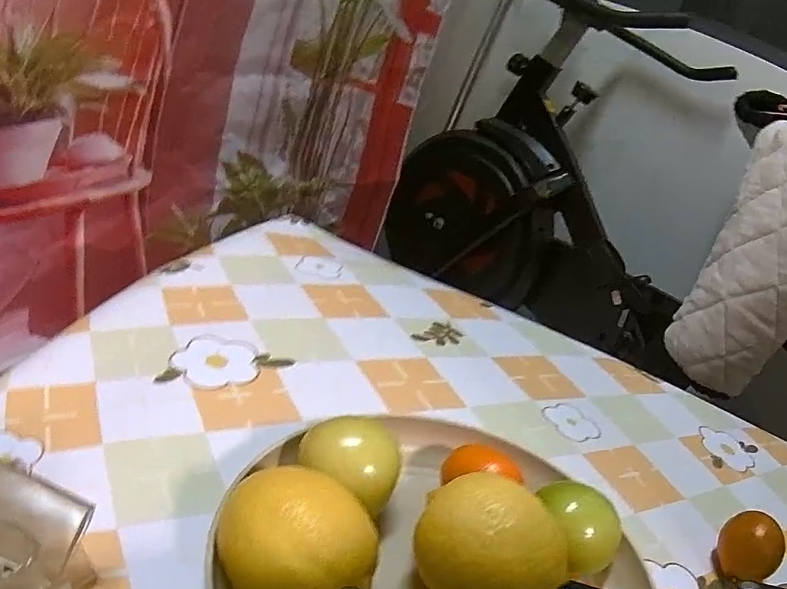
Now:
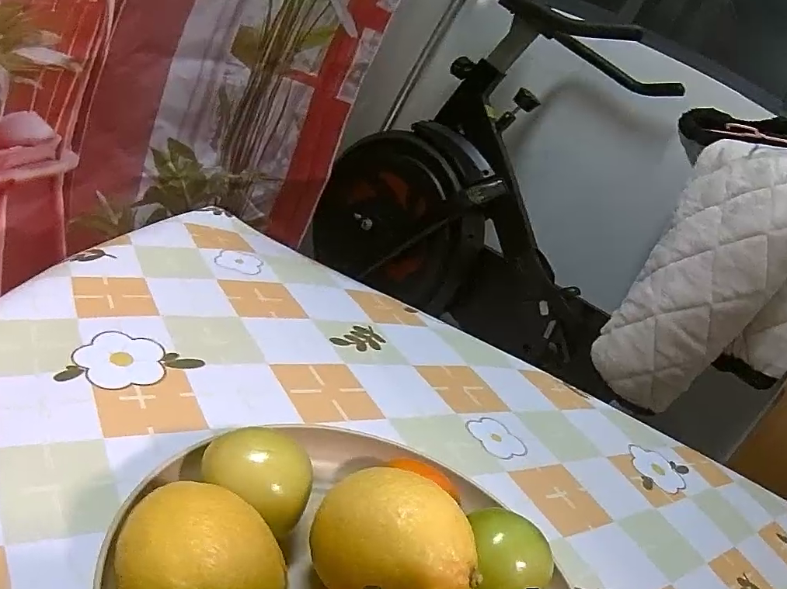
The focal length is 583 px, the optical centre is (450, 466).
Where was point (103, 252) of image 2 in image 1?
[189, 263]
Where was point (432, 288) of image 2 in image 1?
[507, 282]
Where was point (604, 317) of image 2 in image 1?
[676, 303]
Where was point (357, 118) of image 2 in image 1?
[420, 120]
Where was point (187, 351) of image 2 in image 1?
[278, 352]
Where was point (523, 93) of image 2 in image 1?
[579, 86]
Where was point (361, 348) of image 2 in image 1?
[441, 342]
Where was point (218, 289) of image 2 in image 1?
[302, 293]
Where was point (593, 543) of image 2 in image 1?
[663, 518]
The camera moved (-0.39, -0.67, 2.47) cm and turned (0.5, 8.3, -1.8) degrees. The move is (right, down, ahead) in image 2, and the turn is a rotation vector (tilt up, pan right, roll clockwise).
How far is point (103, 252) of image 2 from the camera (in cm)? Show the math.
In image 1: (189, 263)
Lens distortion: too large to triangulate
Depth: about 35.4 cm
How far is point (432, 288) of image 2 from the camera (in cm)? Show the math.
In image 1: (507, 282)
Lens distortion: small
Corrected for the turn = (507, 282) rotated by (-0.5, -8.3, 1.8) degrees = (428, 289)
Shift in x = 428 - 432 = -4 px, too small to triangulate
Depth: about 123.1 cm
